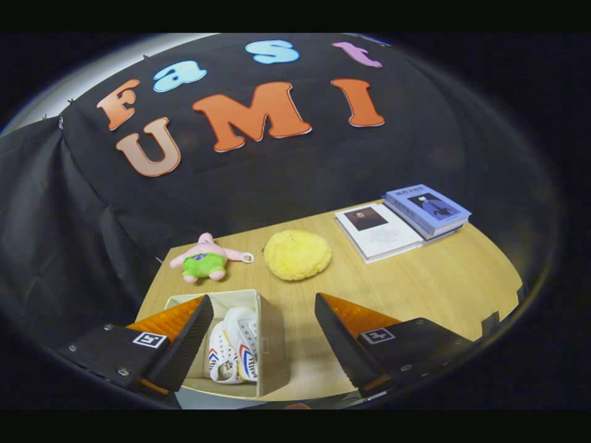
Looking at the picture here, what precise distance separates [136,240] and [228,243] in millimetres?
572

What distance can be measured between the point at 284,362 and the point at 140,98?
1019 mm

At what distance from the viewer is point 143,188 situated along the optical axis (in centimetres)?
67.0

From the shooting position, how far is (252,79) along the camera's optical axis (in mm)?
518

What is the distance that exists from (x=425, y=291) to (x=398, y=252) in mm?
153

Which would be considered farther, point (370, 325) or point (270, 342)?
point (270, 342)

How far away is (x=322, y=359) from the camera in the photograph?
290 millimetres

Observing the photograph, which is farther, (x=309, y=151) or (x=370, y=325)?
(x=309, y=151)

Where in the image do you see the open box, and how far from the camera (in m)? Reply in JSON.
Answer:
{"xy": [272, 344], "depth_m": 0.264}

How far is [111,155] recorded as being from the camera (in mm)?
535

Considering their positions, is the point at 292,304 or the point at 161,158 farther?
the point at 161,158

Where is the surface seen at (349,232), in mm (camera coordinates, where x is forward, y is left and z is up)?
(590, -163, -38)

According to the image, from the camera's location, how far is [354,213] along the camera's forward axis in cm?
68.1

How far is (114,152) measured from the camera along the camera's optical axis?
0.536m

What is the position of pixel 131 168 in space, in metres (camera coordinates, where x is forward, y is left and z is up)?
(0.605, 0.664, 0.267)

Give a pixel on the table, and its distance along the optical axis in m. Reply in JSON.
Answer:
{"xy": [417, 289], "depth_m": 0.380}

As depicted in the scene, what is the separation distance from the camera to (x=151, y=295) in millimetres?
502

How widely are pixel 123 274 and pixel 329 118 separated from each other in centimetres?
121.5

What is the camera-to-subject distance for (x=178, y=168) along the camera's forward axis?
2.168ft
